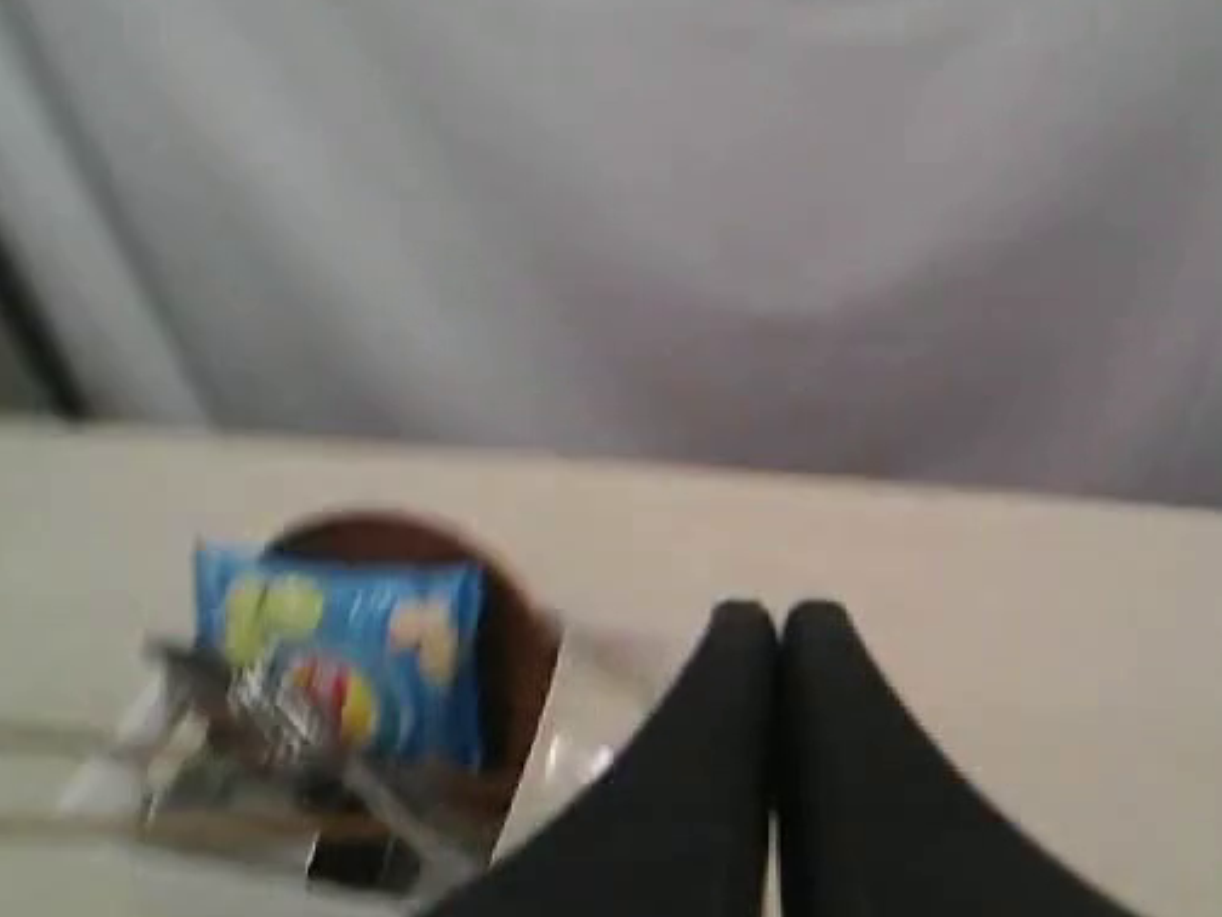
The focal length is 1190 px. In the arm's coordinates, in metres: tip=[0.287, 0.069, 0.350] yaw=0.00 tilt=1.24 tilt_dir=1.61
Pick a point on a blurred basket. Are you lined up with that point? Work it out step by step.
Blurred basket: at (311, 826)
Where the gripper would land, going straight down: below the image
Offset right in the image ≈ -0.196 m
Offset up in the image ≈ 0.178 m
Image right, in the arm's axes = (cos(yaw), sin(yaw)) = (cos(0.00), sin(0.00)) = (1.000, 0.000)
Image up, in the arm's axes = (-sin(yaw), cos(yaw)) = (0.000, 1.000)
Move = offset right × image right + offset up × image up = -0.196 × (1.000, 0.000) + 0.178 × (0.000, 1.000) = (-0.196, 0.178) m
New position = tip + move = (0.287, 0.069) + (-0.196, 0.178) = (0.091, 0.247) m
Distance to move = √((-0.196)² + 0.178²) = 0.265 m
Lined up (within 0.02 m)? 0.265 ≥ 0.02, so no
